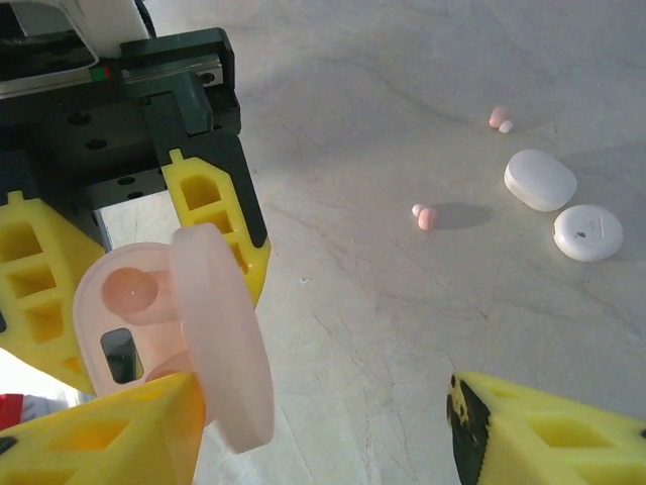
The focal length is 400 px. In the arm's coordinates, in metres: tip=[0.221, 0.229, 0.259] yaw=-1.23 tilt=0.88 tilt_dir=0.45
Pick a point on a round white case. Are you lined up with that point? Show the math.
Round white case: at (587, 232)
Where the gripper would land if lowered straight down: (366, 411)
Gap right in the picture ≈ 0.188 m
Gap up in the picture ≈ 0.131 m
Picture right, in the arm's axes = (cos(yaw), sin(yaw)) = (cos(-1.23), sin(-1.23)) = (0.334, -0.942)
Picture up, in the arm's axes = (-sin(yaw), cos(yaw)) = (0.942, 0.334)
Move = gap right * picture right + gap up * picture up = 0.188 * (0.334, -0.942) + 0.131 * (0.942, 0.334) = (0.186, -0.133) m
Goal = tip + move = (0.221, 0.229) + (0.186, -0.133) = (0.407, 0.096) m
Length of the move = sqrt(0.186^2 + (-0.133)^2) = 0.229 m
Lined up (within 0.02 m)? 0.229 >= 0.02, so no
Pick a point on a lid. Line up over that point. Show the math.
Lid: at (227, 345)
Where the gripper would land if lowered straight down: (366, 411)
Gap right in the picture ≈ -0.020 m
Gap up in the picture ≈ 0.010 m
Picture right, in the arm's axes = (cos(yaw), sin(yaw)) = (cos(-1.23), sin(-1.23)) = (0.334, -0.942)
Picture up, in the arm's axes = (-sin(yaw), cos(yaw)) = (0.942, 0.334)
Move = gap right * picture right + gap up * picture up = -0.020 * (0.334, -0.942) + 0.010 * (0.942, 0.334) = (0.003, 0.022) m
Goal = tip + move = (0.221, 0.229) + (0.003, 0.022) = (0.224, 0.251) m
Length of the move = sqrt(0.003^2 + 0.022^2) = 0.022 m
Lined up before moving (within 0.02 m)? 0.022 >= 0.02, so no
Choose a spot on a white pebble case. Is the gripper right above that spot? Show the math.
White pebble case: at (540, 181)
Where the gripper would land if lowered straight down: (366, 411)
Gap right in the picture ≈ 0.160 m
Gap up in the picture ≈ 0.180 m
Picture right, in the arm's axes = (cos(yaw), sin(yaw)) = (cos(-1.23), sin(-1.23)) = (0.334, -0.942)
Picture up, in the arm's axes = (-sin(yaw), cos(yaw)) = (0.942, 0.334)
Move = gap right * picture right + gap up * picture up = 0.160 * (0.334, -0.942) + 0.180 * (0.942, 0.334) = (0.223, -0.091) m
Goal = tip + move = (0.221, 0.229) + (0.223, -0.091) = (0.444, 0.138) m
Length of the move = sqrt(0.223^2 + (-0.091)^2) = 0.241 m
Lined up (within 0.02 m)? 0.241 >= 0.02, so no
